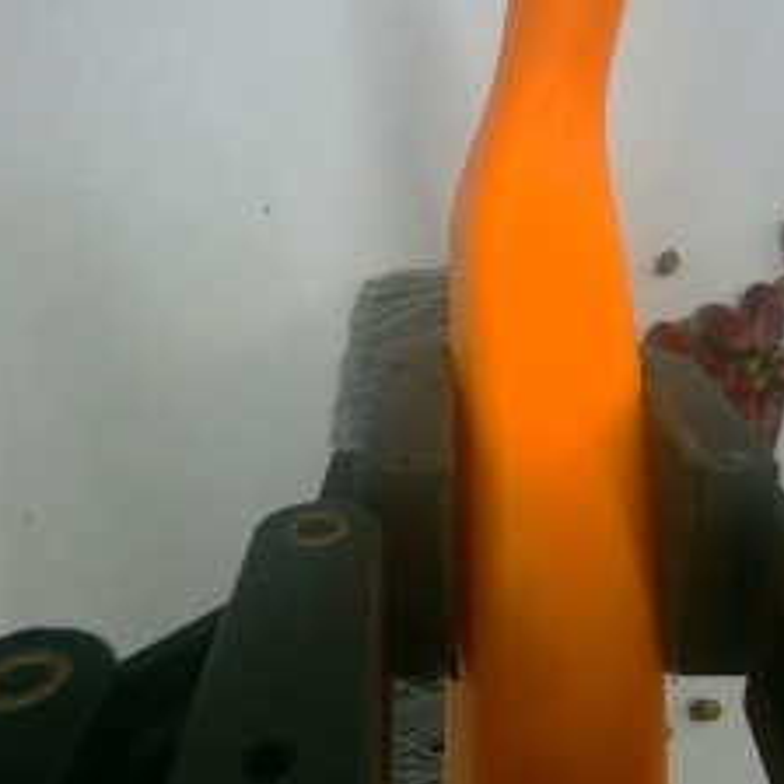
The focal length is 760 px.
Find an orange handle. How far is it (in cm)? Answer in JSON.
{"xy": [554, 750], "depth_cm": 7.8}
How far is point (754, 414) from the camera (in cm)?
15.6
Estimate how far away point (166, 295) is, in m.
0.16
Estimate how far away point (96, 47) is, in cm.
17.5
